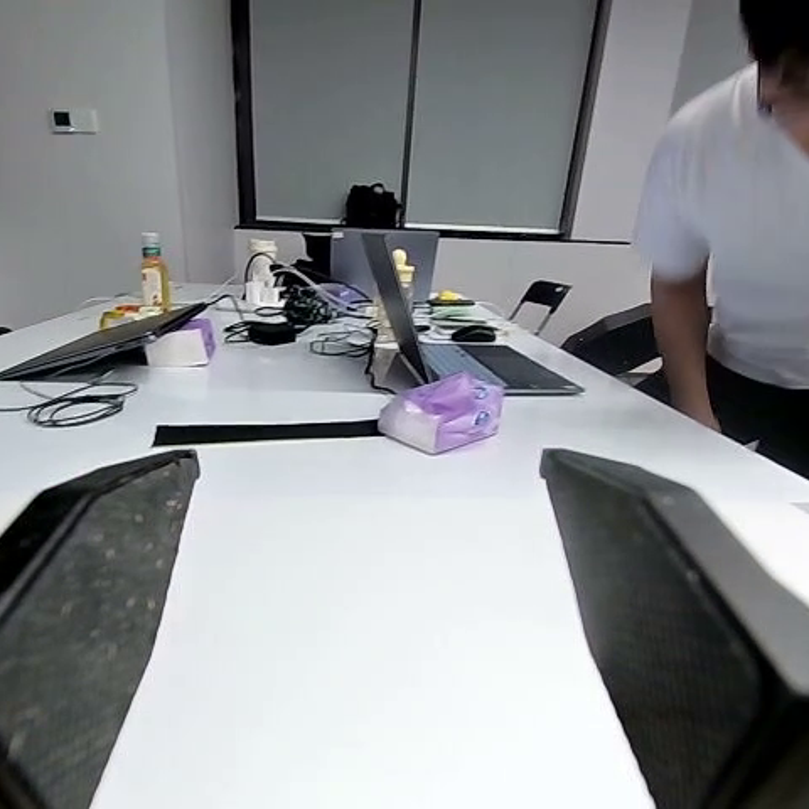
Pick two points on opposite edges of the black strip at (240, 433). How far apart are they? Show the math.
True size: about 25.2 cm
Opposite edges: (155, 436), (378, 430)
Size in the image = sqrt((378 - 155)^2 + (436 - 430)^2) = 223 px
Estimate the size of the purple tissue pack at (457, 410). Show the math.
True size: about 14.2 cm
Opposite edges: (387, 434), (502, 396)
Size in the image = sqrt((502 - 387)^2 + (434 - 396)^2) = 121 px
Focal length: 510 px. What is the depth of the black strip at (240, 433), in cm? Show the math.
Distance from the camera = focal length * true size / size in the image = 510 * 25.2 / 223 = 57.6 cm
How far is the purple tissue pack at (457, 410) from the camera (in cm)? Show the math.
Distance from the camera = focal length * true size / size in the image = 510 * 14.2 / 121 = 59.9 cm
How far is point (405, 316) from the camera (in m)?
0.749
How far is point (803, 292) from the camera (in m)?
0.624
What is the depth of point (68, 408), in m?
0.646
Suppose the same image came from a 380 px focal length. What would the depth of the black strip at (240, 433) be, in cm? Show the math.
Distance from the camera = focal length * true size / size in the image = 380 * 25.2 / 223 = 42.9 cm
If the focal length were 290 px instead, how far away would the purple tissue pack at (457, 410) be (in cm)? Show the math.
Distance from the camera = focal length * true size / size in the image = 290 * 14.2 / 121 = 34.0 cm
